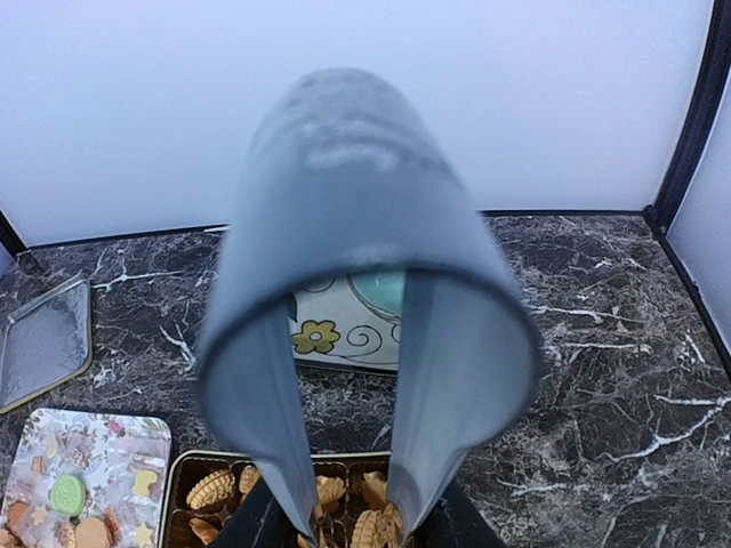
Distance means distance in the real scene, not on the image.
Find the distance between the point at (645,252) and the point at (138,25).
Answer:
69.2 cm.
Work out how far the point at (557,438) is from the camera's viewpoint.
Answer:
28.5 cm.
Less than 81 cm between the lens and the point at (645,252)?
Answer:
Yes.
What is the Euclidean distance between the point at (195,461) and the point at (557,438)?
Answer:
29.6 cm.
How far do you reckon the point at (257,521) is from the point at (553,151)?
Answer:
51.6 cm.
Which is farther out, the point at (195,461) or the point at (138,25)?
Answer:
The point at (138,25).
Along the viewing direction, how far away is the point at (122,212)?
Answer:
55.2 cm.
